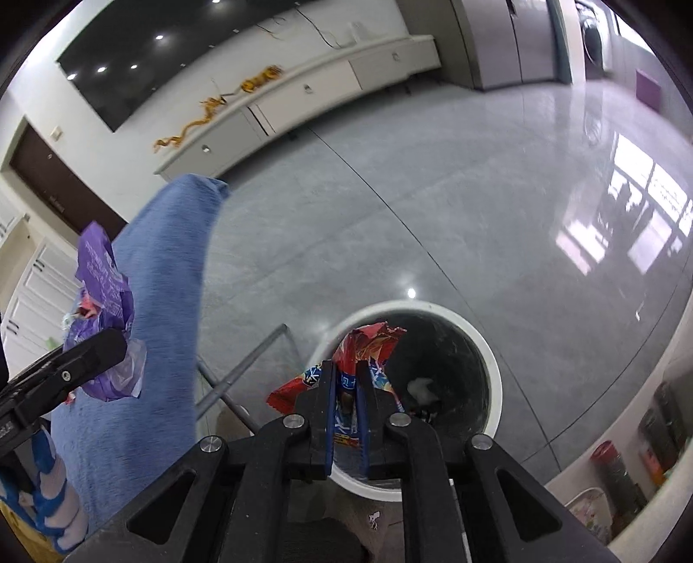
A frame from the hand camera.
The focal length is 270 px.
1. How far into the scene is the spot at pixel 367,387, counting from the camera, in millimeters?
Depth: 101 mm.
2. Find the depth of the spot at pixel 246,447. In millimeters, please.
The depth is 71 mm.
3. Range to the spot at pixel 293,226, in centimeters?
The spot at pixel 293,226 sits about 96 cm away.
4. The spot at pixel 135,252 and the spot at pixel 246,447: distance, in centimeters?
38 cm
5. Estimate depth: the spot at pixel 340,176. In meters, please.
Maybe 1.01 m.
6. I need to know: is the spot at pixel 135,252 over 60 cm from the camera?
no
